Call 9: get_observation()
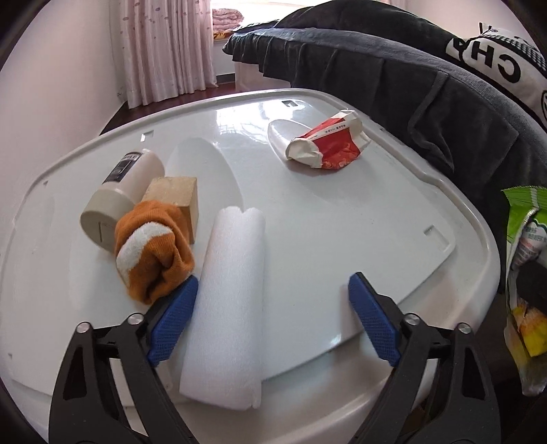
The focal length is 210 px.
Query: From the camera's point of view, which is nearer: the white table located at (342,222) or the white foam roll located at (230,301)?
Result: the white foam roll
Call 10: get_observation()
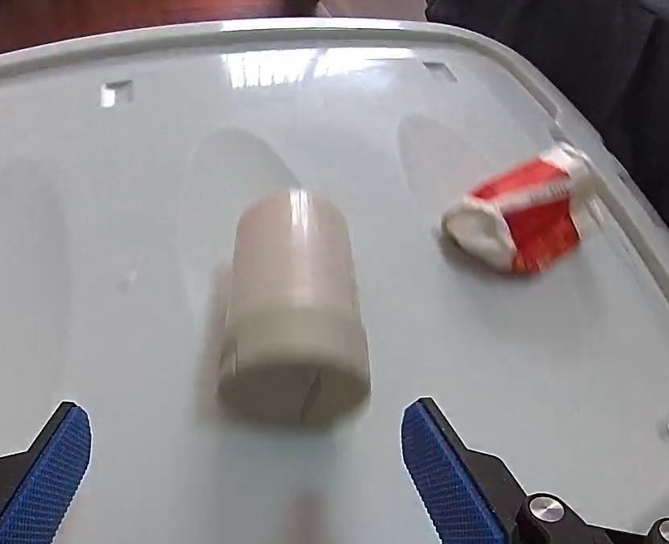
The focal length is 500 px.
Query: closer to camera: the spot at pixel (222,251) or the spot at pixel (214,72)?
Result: the spot at pixel (222,251)
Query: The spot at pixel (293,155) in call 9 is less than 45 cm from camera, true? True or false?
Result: true
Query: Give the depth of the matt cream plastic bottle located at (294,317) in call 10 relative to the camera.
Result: 14.3 cm
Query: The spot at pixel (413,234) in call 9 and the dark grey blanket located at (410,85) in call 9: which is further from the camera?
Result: the dark grey blanket located at (410,85) in call 9
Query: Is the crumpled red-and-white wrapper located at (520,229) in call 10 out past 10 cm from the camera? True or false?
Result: true
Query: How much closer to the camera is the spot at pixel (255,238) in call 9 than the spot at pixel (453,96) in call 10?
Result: 19.9 cm
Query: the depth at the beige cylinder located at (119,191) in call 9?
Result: 10.8 cm
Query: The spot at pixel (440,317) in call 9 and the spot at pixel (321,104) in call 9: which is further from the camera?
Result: the spot at pixel (321,104) in call 9
